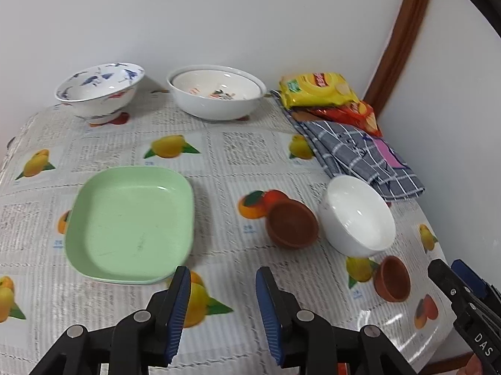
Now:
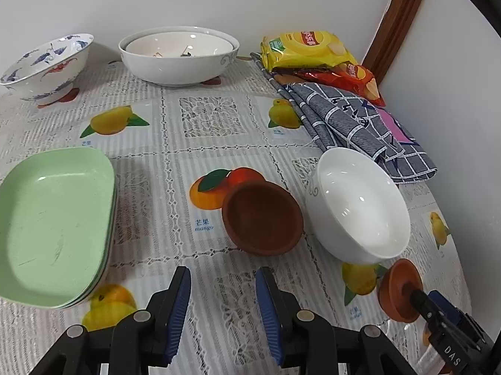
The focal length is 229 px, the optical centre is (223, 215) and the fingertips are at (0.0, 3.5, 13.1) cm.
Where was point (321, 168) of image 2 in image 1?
[330, 190]
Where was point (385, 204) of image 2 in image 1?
[377, 217]
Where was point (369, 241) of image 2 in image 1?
[366, 241]
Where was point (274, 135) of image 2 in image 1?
[293, 165]
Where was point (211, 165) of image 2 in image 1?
[251, 187]
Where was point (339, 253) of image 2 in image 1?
[343, 250]
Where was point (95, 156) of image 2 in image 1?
[171, 174]
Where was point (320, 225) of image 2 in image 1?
[330, 231]
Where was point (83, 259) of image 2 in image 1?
[164, 251]
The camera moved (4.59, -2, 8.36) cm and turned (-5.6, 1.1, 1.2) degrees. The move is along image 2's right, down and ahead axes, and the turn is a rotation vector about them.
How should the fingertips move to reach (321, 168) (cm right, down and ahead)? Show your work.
In image 1: (330, 190)
Lens distortion: small
With the camera's turn undone = (330, 190) rotated by (5.6, -1.1, -1.2) degrees = (326, 165)
Parallax in x = 326 - 321 = 5 px, too small to triangulate
Depth by eye: about 19.8 cm
Right of the camera: about 9.3 cm
Down from the camera: about -4.5 cm
From the fingertips = (right, down, depth) - fingertips = (9.3, -4.5, 19.8) - (0.0, 3.5, 13.1) = (9.3, -8.0, 6.7) cm
Between the fingers? no
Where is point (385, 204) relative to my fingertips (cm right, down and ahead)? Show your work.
In image 1: (377, 217)
Lens distortion: too large to triangulate
Depth by eye: about 20.6 cm
Right of the camera: about 18.0 cm
Down from the camera: about -1.2 cm
From the fingertips = (right, down, depth) - fingertips = (18.0, -1.2, 20.6) - (0.0, 3.5, 13.1) = (18.0, -4.7, 7.5) cm
Between the fingers? no
